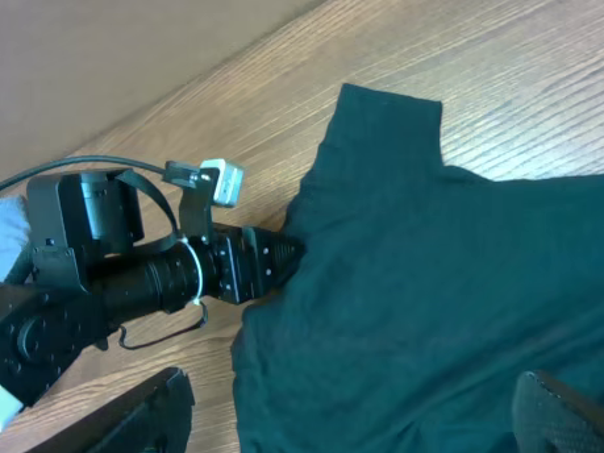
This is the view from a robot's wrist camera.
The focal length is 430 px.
Q1. How far is it, along the gripper's heading, from the fingertips to the black cloth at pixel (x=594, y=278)? Answer in inches.
A1. 9.9 inches

Q2. Tell me whether the black cloth sits left of the fingers. (Y/N)
A2. N

